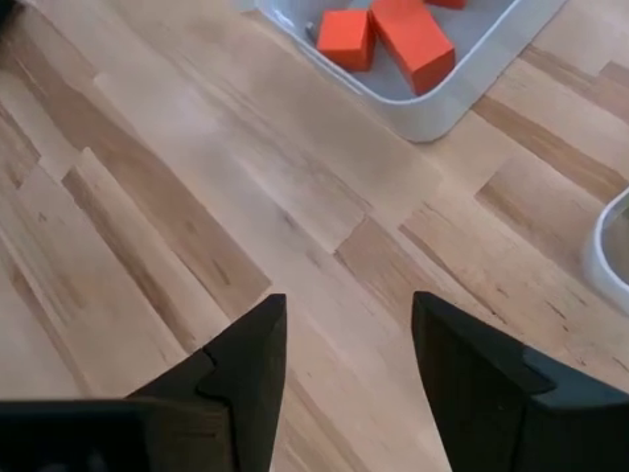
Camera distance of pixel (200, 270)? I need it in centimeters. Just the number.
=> 33.7
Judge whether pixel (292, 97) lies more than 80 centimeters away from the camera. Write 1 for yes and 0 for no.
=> 0
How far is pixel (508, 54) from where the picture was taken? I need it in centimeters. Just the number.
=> 25.9
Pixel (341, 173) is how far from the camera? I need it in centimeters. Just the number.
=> 31.0
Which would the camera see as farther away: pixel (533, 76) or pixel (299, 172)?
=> pixel (299, 172)
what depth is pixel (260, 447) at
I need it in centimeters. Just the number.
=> 7.7
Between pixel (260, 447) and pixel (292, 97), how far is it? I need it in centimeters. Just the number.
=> 29.7
